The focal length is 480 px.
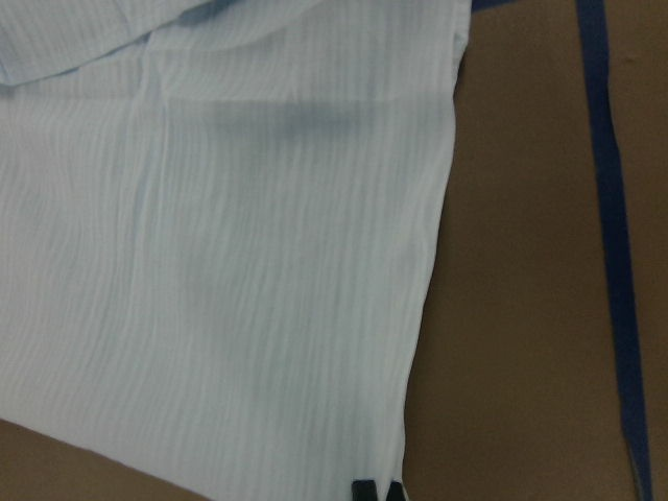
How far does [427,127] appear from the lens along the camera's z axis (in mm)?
209

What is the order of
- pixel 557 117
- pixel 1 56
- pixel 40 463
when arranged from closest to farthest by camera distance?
1. pixel 557 117
2. pixel 1 56
3. pixel 40 463

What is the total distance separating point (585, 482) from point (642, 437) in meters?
0.032

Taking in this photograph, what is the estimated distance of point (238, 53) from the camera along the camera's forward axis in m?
0.220

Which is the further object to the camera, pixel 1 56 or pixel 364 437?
pixel 1 56

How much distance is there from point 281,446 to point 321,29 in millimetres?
187

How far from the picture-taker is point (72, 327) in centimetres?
26.4

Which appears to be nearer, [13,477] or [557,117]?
[557,117]

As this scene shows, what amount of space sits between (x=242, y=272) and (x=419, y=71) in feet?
0.403

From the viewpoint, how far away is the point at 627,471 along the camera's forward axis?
20.6 cm

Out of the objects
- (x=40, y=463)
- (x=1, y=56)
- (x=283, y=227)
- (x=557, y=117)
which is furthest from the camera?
(x=40, y=463)

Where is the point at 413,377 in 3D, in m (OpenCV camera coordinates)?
(0.036, 0.060, 0.224)

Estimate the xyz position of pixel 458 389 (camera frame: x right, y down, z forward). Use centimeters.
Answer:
(5.6, 6.4, 22.0)

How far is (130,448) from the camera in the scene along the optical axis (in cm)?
25.2

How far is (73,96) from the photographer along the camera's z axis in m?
0.249

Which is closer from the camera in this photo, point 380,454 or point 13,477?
point 380,454

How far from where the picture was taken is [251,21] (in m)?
0.217

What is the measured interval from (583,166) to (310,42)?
12.8 centimetres

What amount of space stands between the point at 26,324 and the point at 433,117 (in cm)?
24.8

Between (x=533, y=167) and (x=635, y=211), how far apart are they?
43 mm

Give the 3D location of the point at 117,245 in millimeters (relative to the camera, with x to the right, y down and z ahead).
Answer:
(-114, -2, 252)

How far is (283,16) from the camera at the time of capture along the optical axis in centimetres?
21.4

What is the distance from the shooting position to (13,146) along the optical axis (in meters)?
0.262
